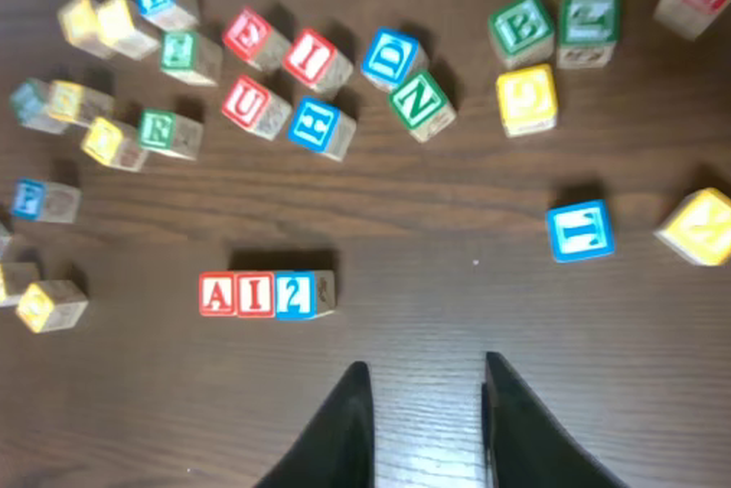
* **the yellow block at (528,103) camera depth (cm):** 26.9
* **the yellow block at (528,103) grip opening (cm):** 3.1
